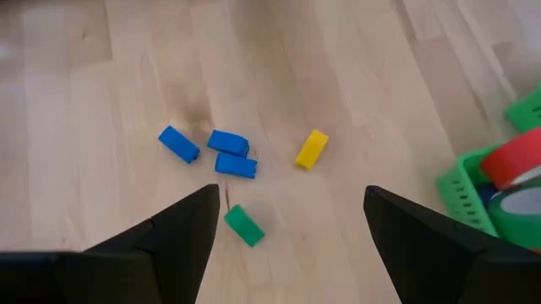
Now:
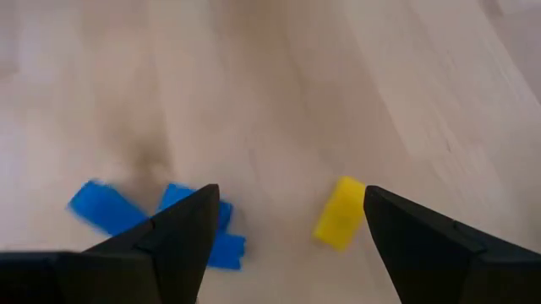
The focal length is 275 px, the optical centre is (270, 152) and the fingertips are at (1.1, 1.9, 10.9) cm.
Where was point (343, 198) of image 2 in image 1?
[313, 142]
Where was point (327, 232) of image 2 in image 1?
[303, 159]
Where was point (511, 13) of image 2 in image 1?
[422, 39]
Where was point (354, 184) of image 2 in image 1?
[320, 134]
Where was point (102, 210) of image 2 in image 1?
[175, 143]
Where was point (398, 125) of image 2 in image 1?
[348, 104]
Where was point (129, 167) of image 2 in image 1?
[186, 121]
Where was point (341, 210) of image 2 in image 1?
[311, 148]
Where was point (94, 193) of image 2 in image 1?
[171, 133]
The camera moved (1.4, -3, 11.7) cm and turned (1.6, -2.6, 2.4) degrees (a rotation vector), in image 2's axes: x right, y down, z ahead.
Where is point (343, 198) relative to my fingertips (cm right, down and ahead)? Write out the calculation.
Same point in image 1: (313, 142)
Lens distortion: small
With the camera's turn undone = (313, 142) rotated by (-1.6, 2.6, -2.4) degrees = (326, 148)
Parallax in y = 148 − 198 = -50 px
Pixels from centre = 148 − 152 = -4 px
Depth = (focal length × move down − pixels from centre × move ahead) / parallax = (275 × (-3) − (-4) × 11.7) / (-50) = (-825 − (-46.8)) / (-50) = -778.2 / (-50) = 15.6 cm
Right of the camera = (x − centre x) × depth / focal length = (343 − 270) × 15.6 / 275 = 4.1 cm
Down from the camera = (y − centre y) × depth / focal length = (198 − 152) × 15.6 / 275 = 2.6 cm
From the fingertips = (right, down, depth) − fingertips = (4.1, 2.6, 15.6) − (1.1, 1.9, 10.9) = (3.0, 0.7, 4.7) cm
Would closing now pinch that exact spot? no
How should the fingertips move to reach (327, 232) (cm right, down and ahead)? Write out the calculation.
Same point in image 1: (303, 159)
Lens distortion: small
With the camera's turn undone = (303, 159) rotated by (-1.6, 2.6, -2.4) degrees = (316, 165)
Parallax in y = 165 − 232 = -67 px
Pixels from centre = 165 − 152 = 13 px
Depth = (focal length × move down − pixels from centre × move ahead) / parallax = (275 × (-3) − 13 × 11.7) / (-67) = (-825 − 152.1) / (-67) = -977.1 / (-67) = 14.6 cm
Right of the camera = (x − centre x) × depth / focal length = (327 − 270) × 14.6 / 275 = 3.0 cm
Down from the camera = (y − centre y) × depth / focal length = (232 − 152) × 14.6 / 275 = 4.2 cm
From the fingertips = (right, down, depth) − fingertips = (3.0, 4.2, 14.6) − (1.1, 1.9, 10.9) = (1.9, 2.3, 3.7) cm
Would closing now pinch that exact spot? no
